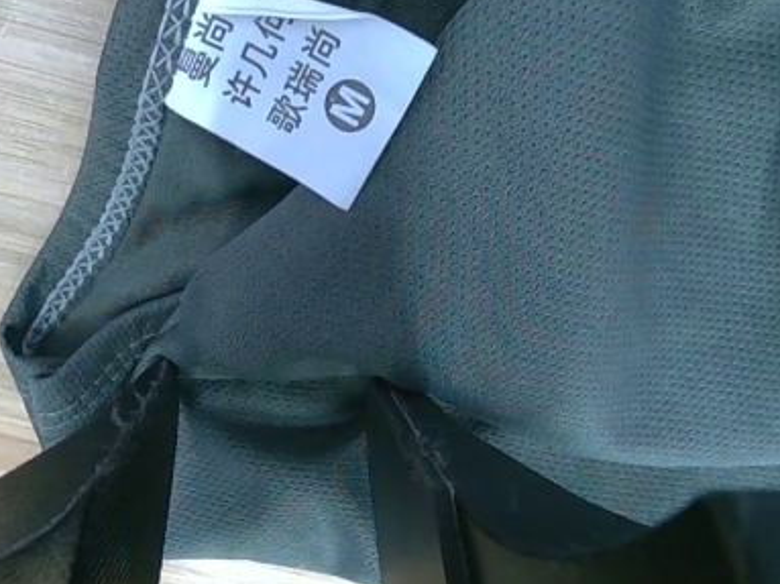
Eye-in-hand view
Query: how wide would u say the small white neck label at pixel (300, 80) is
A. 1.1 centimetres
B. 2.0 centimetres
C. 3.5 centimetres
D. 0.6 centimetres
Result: C.
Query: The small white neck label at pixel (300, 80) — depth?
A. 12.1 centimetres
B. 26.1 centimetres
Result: A.
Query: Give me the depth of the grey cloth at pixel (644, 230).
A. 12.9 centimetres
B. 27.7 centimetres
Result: A.
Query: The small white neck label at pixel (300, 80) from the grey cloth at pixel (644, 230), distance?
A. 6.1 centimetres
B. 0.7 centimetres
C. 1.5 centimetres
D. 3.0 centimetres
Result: A.
